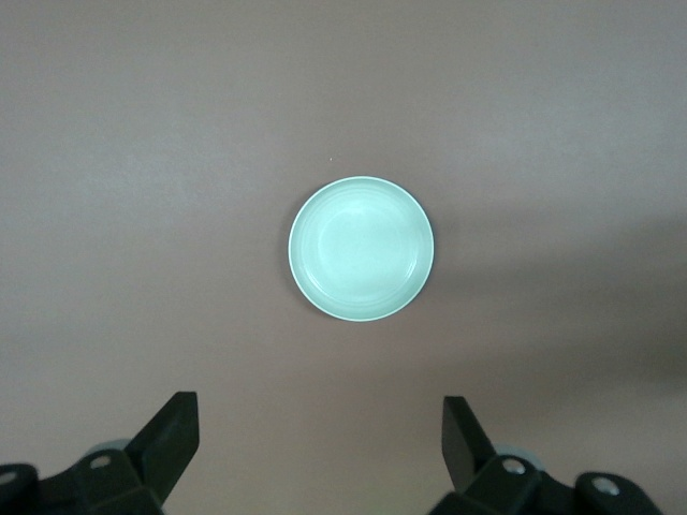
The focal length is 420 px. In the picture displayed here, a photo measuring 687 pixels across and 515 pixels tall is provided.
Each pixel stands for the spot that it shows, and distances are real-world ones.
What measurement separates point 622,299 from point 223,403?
0.550m

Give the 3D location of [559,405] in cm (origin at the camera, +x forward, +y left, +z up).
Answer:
(56.6, -29.2, -19.4)

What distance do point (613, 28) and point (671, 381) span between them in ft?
1.516

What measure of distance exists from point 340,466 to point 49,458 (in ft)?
1.370

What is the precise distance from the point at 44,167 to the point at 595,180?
27.34 inches

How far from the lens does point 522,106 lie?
50.7 cm

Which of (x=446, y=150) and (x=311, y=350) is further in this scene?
(x=311, y=350)

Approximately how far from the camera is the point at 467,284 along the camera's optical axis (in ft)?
1.777

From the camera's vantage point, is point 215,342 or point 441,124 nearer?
point 441,124

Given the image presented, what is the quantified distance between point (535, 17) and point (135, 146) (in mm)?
510

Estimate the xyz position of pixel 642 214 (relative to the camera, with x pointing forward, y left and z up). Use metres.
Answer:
(0.526, -0.376, 0.063)

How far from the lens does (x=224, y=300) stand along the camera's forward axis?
21.60 inches

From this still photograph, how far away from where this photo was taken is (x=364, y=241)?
536 mm

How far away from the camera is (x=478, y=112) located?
0.509 m

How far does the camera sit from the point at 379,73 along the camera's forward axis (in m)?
0.504

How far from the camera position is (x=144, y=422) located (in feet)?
1.981

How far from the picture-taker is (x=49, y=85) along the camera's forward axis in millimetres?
508

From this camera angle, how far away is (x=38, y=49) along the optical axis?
1.647ft

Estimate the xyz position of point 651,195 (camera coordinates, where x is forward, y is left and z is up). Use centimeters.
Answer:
(52.2, -38.4, 8.5)

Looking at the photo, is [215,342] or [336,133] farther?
[215,342]

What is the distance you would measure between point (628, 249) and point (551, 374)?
0.192 meters
